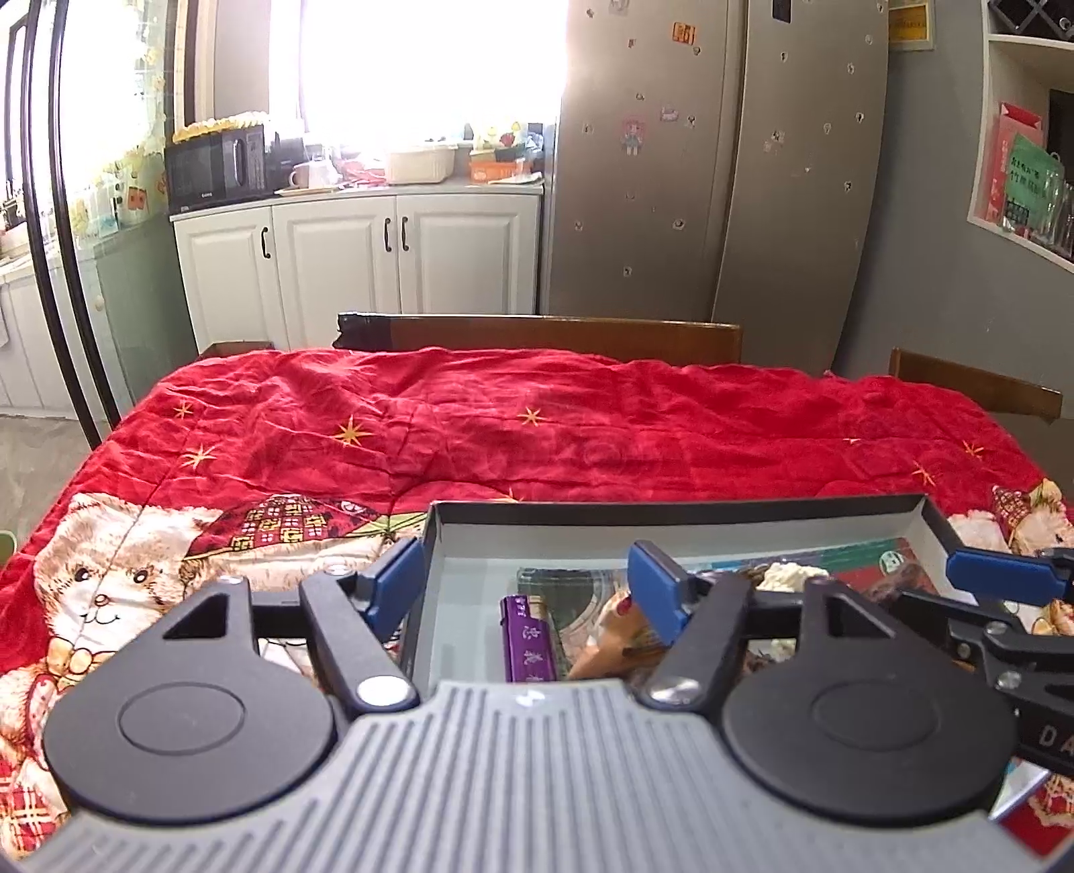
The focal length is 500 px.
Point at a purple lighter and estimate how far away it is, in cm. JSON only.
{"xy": [527, 644], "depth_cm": 20.0}
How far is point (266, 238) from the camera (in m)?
1.441
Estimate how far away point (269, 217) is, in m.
1.402
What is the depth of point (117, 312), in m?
1.341
